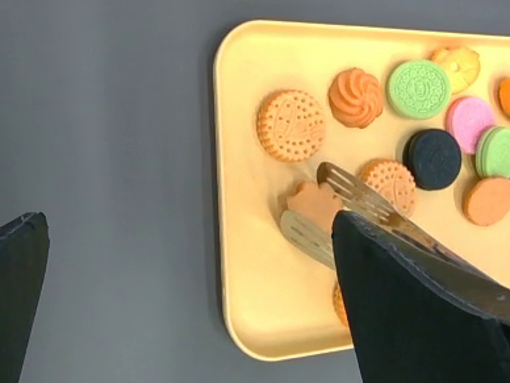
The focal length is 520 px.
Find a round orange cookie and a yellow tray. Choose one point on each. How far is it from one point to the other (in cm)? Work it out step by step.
Round orange cookie: at (291, 119), depth ≈ 34.1 cm
Yellow tray: at (279, 315), depth ≈ 34.2 cm
Offset across the image ≈ 13.1 cm
Depth offset = 34.2 − 34.1 = 0.1 cm
Total distance = √(offset across the image² + depth offset²) = √(13.1² + 0.1²) = 13.1 cm
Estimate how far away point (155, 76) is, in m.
0.326
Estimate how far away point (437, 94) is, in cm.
36.7
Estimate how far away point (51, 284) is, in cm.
30.1
